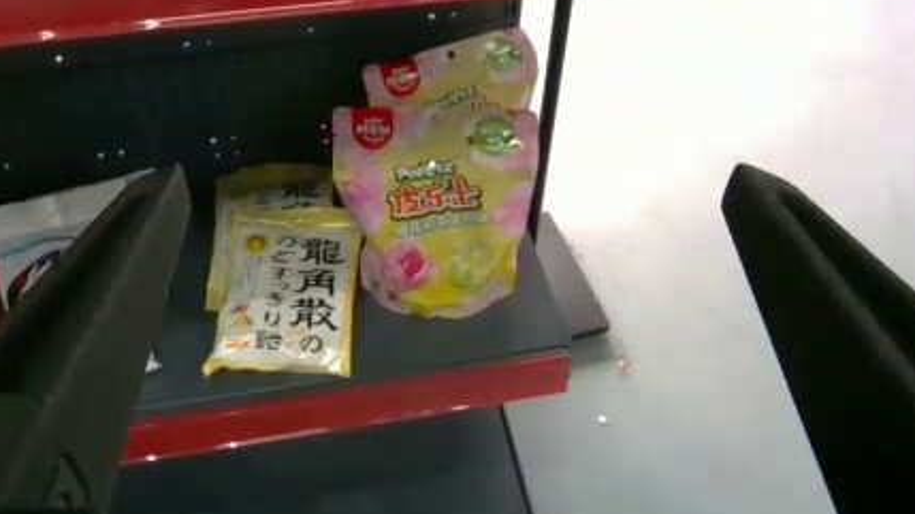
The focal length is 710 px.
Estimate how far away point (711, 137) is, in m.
1.666
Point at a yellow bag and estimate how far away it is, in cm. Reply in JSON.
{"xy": [284, 323], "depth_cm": 63.7}
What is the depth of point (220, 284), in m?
0.692
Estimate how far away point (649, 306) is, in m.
1.378
